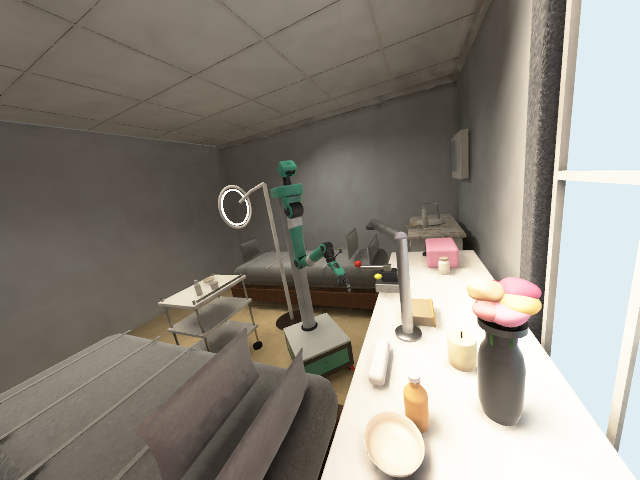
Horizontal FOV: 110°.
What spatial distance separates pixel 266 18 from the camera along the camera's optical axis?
4.998 ft

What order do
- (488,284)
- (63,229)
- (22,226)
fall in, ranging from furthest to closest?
1. (63,229)
2. (22,226)
3. (488,284)

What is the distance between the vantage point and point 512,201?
4.683 ft

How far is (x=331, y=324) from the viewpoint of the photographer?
2097 mm

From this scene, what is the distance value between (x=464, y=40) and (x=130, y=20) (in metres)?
2.76

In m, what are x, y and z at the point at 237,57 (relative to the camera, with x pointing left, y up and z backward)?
(0.692, 1.530, -1.888)

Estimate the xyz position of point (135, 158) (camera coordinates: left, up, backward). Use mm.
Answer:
(2754, 1216, -3361)

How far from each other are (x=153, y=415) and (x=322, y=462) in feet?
2.40

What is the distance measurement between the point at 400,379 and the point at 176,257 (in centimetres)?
407.3

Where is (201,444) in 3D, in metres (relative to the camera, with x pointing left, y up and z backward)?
(0.444, -0.766, -0.843)

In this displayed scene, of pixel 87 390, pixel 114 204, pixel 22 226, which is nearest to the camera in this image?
pixel 87 390

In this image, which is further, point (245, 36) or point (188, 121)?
point (188, 121)

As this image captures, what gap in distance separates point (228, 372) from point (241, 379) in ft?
0.32

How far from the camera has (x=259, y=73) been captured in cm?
218.8

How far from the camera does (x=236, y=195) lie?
16.114 ft

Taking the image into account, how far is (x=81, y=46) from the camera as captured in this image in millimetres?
1504

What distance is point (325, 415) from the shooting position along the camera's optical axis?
1.04 metres

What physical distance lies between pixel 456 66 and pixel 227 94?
2.69m

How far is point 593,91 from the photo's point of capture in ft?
2.15

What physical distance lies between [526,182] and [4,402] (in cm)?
307.4

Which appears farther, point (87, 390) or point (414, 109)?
point (414, 109)

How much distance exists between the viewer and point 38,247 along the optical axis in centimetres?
246.5
